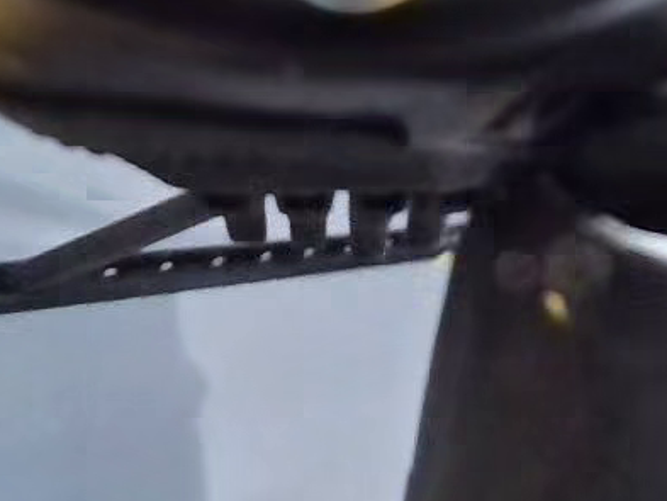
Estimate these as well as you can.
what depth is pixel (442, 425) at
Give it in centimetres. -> 6.2 centimetres
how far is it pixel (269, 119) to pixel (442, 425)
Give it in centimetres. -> 4.2 centimetres
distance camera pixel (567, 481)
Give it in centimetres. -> 5.1 centimetres
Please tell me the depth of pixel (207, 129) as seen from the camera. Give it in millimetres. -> 50 millimetres
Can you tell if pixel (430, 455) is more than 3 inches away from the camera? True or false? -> false
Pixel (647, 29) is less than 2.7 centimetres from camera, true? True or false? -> false
